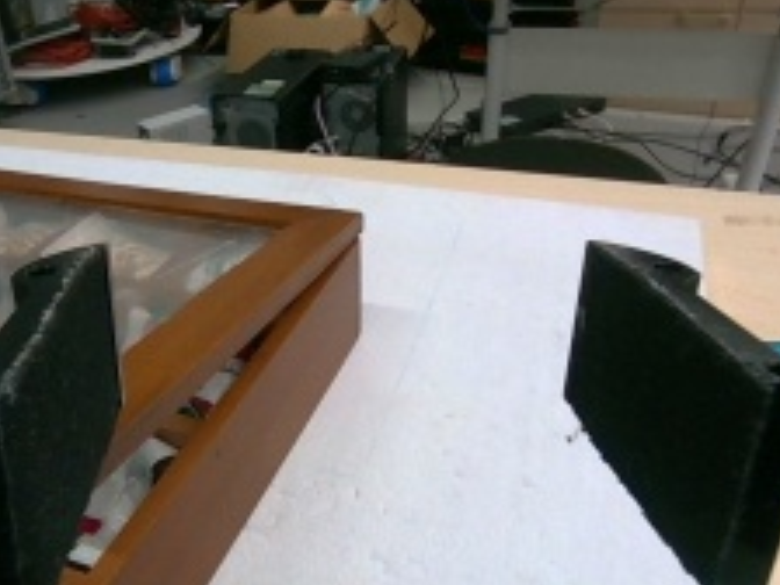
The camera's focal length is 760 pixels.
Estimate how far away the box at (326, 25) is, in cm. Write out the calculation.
Physical span ≈ 63.7 cm
Endpoints: (231, 35), (418, 16)
Span in the image = √((418 - 231)² + (35 - 16)²) = 188 px
Depth = focal length × physical span / span in the image = 760 × 63.7 / 188 = 257.5 cm
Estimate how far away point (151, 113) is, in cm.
278.5
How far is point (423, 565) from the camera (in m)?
0.25
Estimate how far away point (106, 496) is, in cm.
21.7
